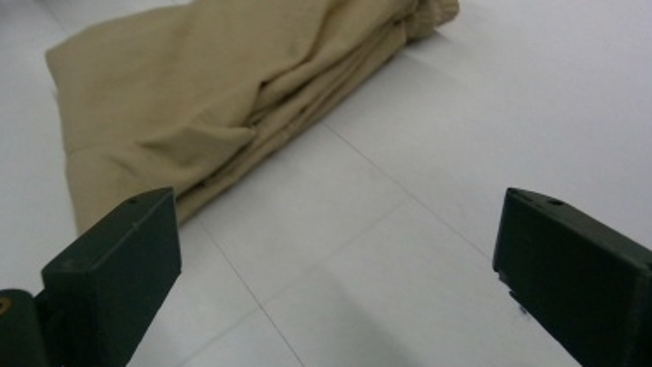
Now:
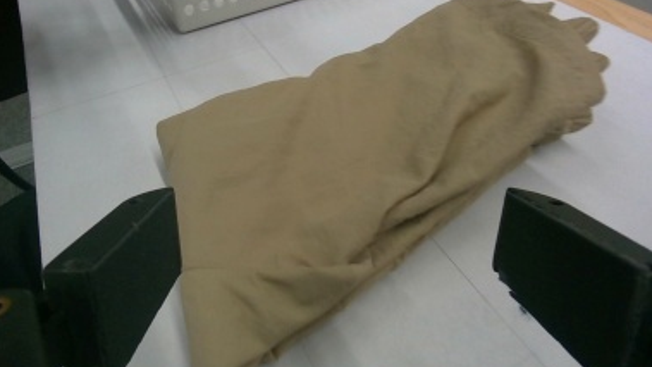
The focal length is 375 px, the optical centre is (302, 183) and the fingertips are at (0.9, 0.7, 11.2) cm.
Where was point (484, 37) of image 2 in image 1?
out of view
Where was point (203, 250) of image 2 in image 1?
[86, 134]
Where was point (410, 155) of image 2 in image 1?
[289, 44]
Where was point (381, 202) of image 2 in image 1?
[259, 77]
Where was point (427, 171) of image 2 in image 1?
[302, 50]
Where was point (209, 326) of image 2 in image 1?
[89, 191]
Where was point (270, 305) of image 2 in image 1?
[149, 166]
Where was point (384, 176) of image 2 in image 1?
[265, 63]
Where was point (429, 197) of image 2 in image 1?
[304, 69]
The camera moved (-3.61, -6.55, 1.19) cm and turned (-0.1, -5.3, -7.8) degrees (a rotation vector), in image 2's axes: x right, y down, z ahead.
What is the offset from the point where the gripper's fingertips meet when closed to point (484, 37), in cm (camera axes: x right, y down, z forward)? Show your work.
Same point in image 1: out of view, so can't triangulate
Depth by eye ≈ 24.0 cm
Right of the camera ≈ 11.8 cm
Down from the camera ≈ -9.5 cm
Offset = (right, down, depth) − fingertips = (11.8, -9.5, 24.0) − (0.9, 0.7, 11.2) = (10.9, -10.2, 12.8) cm
Between the fingers? no
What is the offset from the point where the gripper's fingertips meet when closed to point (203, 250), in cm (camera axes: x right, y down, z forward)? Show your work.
Same point in image 1: (86, 134)
Lens distortion: small
Corrected for the turn = (86, 134) rotated by (0.1, 5.3, 7.8) degrees = (138, 110)
Shift in y = 110 − 250 = -140 px
Pixels from centre = 110 − 183 = -73 px
Depth = (focal length × move down − pixels from centre × move ahead) / shift = (375 × (-6.55) − (-73) × 1.19) / (-140) = (-2456.25 − (-86.87)) / (-140) = -2369.38 / (-140) = 16.9 cm
Right of the camera = (x − centre x) × depth / focal length = (203 − 302) × 16.9 / 375 = -4.5 cm
Down from the camera = (y − centre y) × depth / focal length = (250 − 183) × 16.9 / 375 = 3.0 cm
Offset = (right, down, depth) − fingertips = (-4.5, 3.0, 16.9) − (0.9, 0.7, 11.2) = (-5.4, 2.3, 5.7) cm
Between the fingers? no
